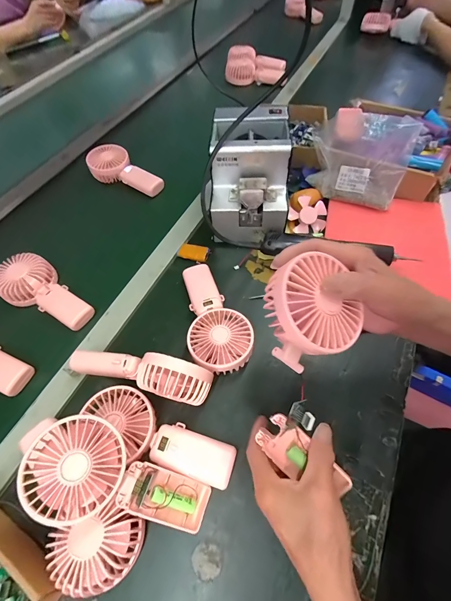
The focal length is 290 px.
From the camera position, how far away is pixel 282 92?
2.670ft

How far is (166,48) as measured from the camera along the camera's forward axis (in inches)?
48.53

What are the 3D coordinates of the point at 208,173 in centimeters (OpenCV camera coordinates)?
(-2.7, -20.3, 46.0)

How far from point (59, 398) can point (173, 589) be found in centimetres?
25.5

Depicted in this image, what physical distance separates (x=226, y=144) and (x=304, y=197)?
0.173m

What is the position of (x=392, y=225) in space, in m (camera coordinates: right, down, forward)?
(0.297, -0.133, 0.511)

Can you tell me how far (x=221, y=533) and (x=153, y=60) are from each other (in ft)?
5.500

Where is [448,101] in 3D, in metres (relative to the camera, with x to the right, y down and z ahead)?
(0.549, -0.491, 0.710)

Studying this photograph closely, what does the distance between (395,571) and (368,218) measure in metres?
0.503

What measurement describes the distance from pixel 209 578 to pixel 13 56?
1505 mm

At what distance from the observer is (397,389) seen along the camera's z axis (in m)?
0.376

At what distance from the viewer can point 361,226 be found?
528 mm

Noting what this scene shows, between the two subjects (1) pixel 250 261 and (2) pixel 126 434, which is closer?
(2) pixel 126 434

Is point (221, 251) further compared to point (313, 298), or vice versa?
point (221, 251)

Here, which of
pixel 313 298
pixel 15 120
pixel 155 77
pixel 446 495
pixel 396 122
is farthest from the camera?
pixel 155 77

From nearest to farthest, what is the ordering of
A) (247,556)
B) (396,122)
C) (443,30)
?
(247,556), (396,122), (443,30)

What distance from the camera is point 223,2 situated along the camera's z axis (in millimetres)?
1115

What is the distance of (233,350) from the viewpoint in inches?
14.73

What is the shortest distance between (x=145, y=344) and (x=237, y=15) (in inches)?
54.64

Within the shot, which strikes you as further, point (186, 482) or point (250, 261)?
point (250, 261)

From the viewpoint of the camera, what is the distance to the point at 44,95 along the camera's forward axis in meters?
0.946

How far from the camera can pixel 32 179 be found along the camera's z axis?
64.5 centimetres

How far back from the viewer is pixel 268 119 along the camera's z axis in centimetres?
46.6
